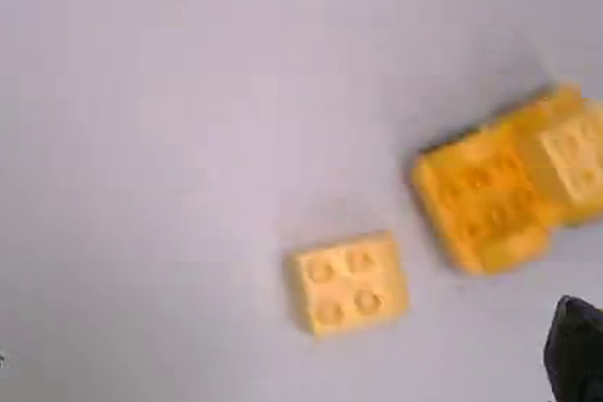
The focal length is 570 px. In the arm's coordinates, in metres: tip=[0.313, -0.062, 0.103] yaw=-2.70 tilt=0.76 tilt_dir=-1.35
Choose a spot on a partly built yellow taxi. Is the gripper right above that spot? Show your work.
Partly built yellow taxi: at (488, 195)
Where the gripper would land: (199, 309)
Error right in the picture: about 0.120 m
Error up in the picture: about 0.045 m
Picture right, in the arm's axes = (cos(yaw), sin(yaw)) = (cos(-2.70), sin(-2.70)) = (-0.904, -0.427)
Picture up, in the arm's axes = (-sin(yaw), cos(yaw)) = (0.427, -0.904)
Move = error right * picture right + error up * picture up = 0.120 * (-0.904, -0.427) + 0.045 * (0.427, -0.904) = (-0.089, -0.092) m
New position = tip + move = (0.313, -0.062) + (-0.089, -0.092) = (0.224, -0.154) m
Length of the move = sqrt((-0.089)^2 + (-0.092)^2) = 0.128 m
Lined up (within 0.02 m)? 0.128 >= 0.02, so no
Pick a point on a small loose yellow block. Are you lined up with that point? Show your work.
Small loose yellow block: at (349, 282)
Where the gripper would land: (199, 309)
Error right in the picture: about 0.057 m
Error up in the picture: about 0.009 m
Picture right, in the arm's axes = (cos(yaw), sin(yaw)) = (cos(-2.70), sin(-2.70)) = (-0.904, -0.427)
Picture up, in the arm's axes = (-sin(yaw), cos(yaw)) = (0.427, -0.904)
Move = error right * picture right + error up * picture up = 0.057 * (-0.904, -0.427) + 0.009 * (0.427, -0.904) = (-0.048, -0.032) m
New position = tip + move = (0.313, -0.062) + (-0.048, -0.032) = (0.265, -0.094) m
Length of the move = sqrt((-0.048)^2 + (-0.032)^2) = 0.058 m
Lined up (within 0.02 m)? 0.058 >= 0.02, so no
